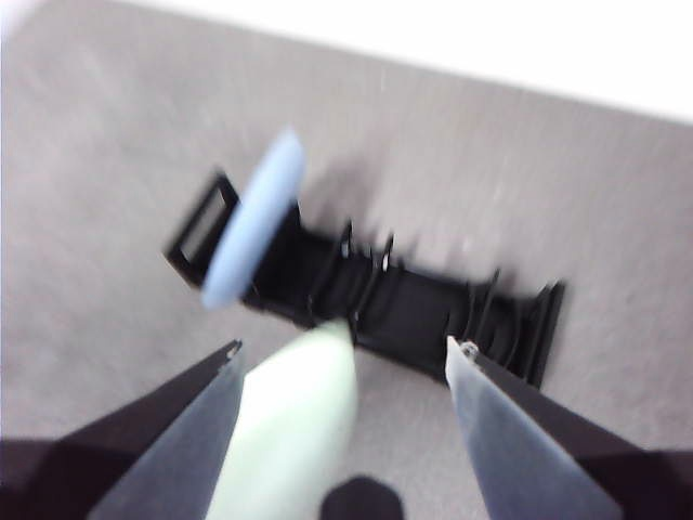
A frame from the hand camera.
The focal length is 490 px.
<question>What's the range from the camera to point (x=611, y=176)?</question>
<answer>620 mm.</answer>
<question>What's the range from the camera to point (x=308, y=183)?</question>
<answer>649 mm.</answer>
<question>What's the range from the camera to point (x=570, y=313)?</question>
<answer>544 mm.</answer>
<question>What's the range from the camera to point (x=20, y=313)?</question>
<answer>584 mm.</answer>
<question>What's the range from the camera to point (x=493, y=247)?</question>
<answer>588 mm.</answer>
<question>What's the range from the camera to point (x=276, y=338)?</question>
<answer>551 mm.</answer>
